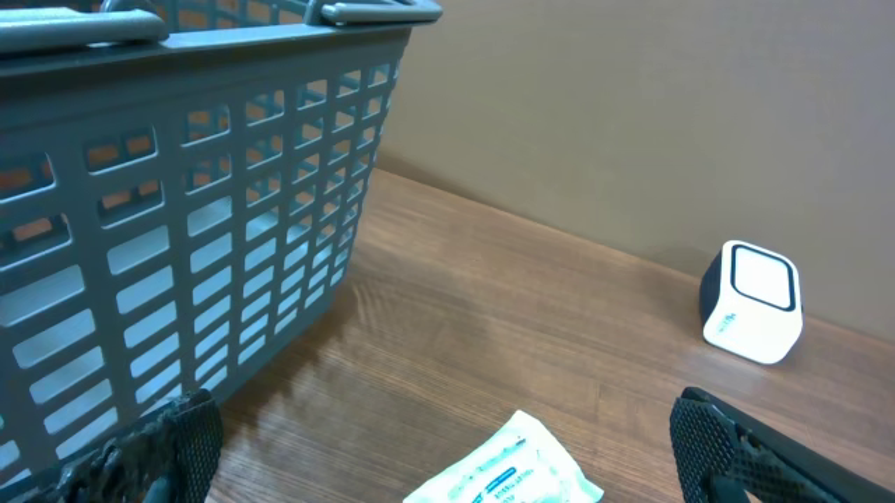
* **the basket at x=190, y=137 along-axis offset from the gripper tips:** 126 mm.
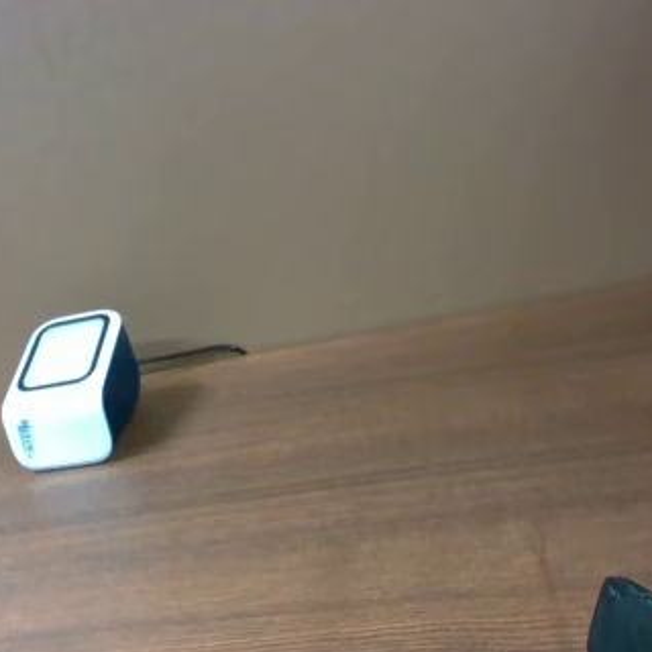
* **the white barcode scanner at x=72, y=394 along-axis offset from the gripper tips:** 382 mm.
